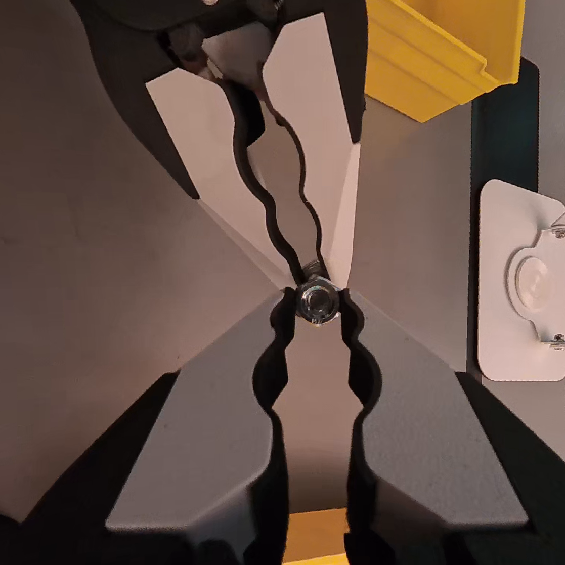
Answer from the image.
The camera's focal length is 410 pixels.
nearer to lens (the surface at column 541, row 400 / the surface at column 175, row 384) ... the surface at column 175, row 384
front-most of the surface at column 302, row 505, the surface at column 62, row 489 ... the surface at column 62, row 489
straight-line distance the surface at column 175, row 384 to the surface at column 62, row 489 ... 2.9 centimeters
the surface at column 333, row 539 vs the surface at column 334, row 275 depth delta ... 7.7 centimeters
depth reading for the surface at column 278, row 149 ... 35.5 centimeters
